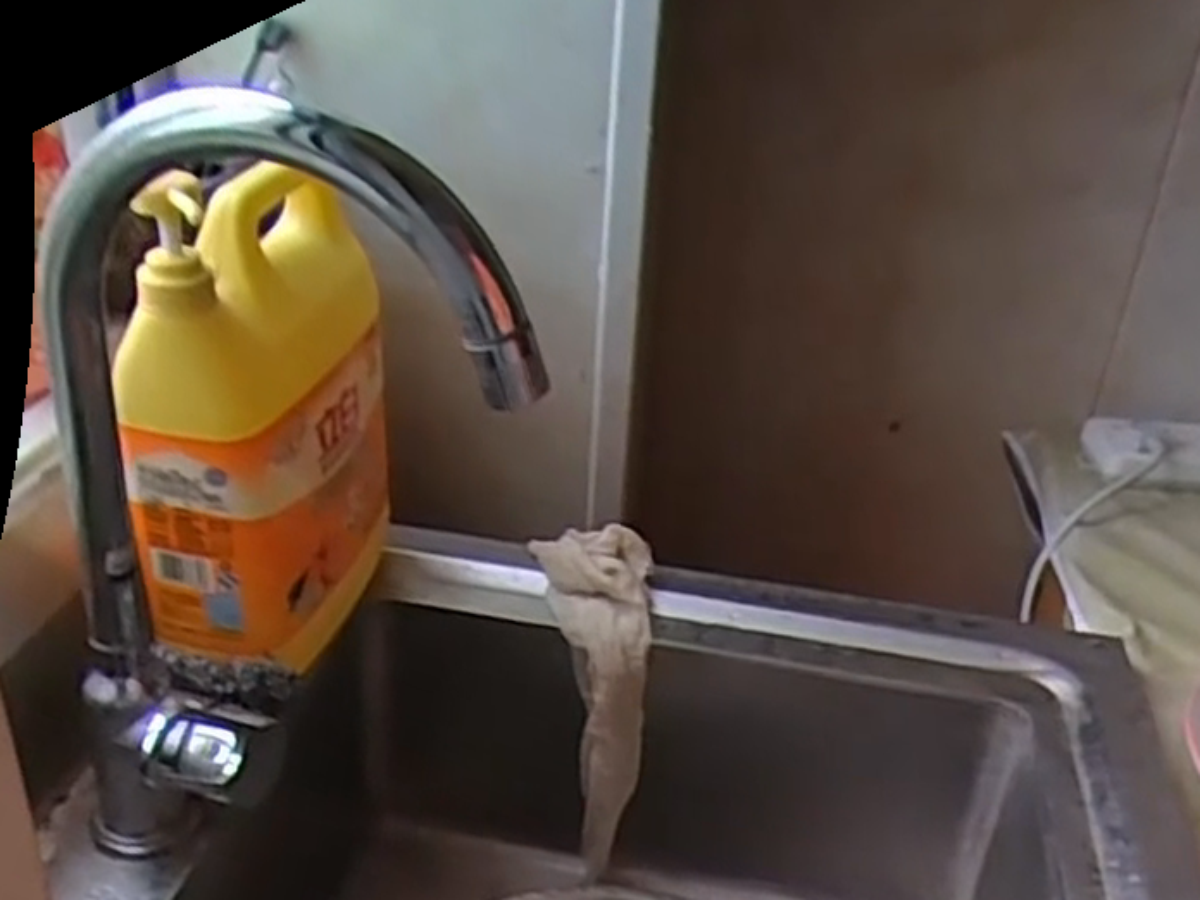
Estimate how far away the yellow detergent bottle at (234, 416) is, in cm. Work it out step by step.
Edge pixels: (257, 162), (289, 673)
Actual span ≈ 27.9 cm
Span in the image = √((289 − 257)² + (673 − 162)²) = 512 px
Focal length ≈ 1190 px
Depth = focal length × actual span / span in the image = 1190 × 27.9 / 512 = 64.8 cm
